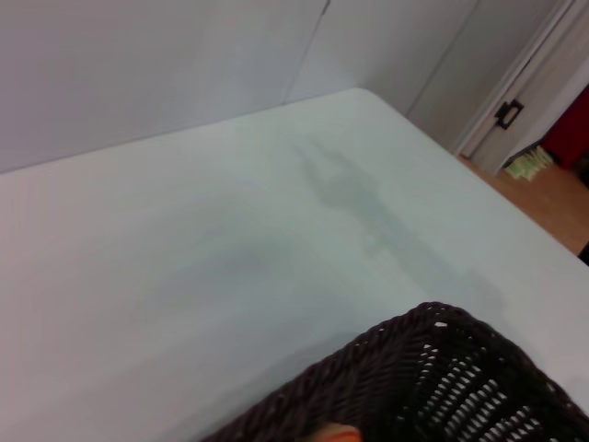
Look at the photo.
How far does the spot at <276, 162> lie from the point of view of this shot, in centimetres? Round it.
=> The depth is 59 cm.
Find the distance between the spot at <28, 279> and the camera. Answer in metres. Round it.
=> Roughly 0.38 m.
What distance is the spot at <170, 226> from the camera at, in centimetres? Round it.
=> 47 cm, roughly.
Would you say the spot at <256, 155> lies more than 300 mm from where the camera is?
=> Yes
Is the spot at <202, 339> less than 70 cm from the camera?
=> Yes
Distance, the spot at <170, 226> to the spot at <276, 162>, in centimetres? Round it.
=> 16 cm
